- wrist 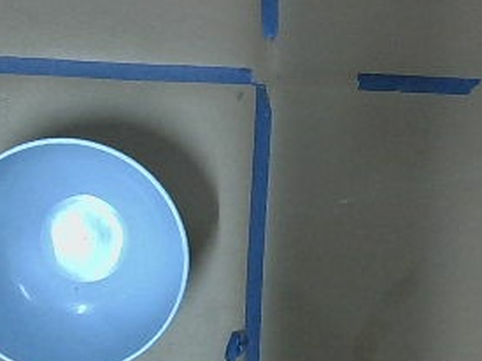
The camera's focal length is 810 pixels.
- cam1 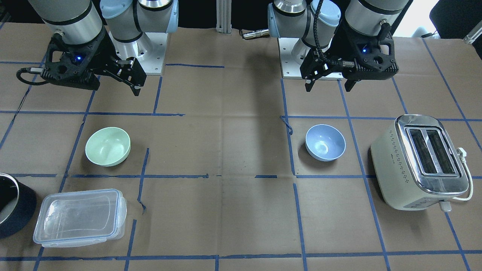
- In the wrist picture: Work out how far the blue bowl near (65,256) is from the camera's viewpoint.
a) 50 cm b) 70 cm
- a
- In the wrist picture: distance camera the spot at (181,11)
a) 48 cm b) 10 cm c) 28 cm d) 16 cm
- a
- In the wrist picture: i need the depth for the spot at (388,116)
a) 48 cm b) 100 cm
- a
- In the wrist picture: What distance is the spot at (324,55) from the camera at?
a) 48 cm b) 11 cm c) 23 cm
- a
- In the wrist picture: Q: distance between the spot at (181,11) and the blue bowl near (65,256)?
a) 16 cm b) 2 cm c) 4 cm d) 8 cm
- a
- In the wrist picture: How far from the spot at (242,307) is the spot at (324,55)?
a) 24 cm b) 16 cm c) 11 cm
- b
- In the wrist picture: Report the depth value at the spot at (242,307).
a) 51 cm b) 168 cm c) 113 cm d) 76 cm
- a
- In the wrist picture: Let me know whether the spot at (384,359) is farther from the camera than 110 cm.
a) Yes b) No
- b
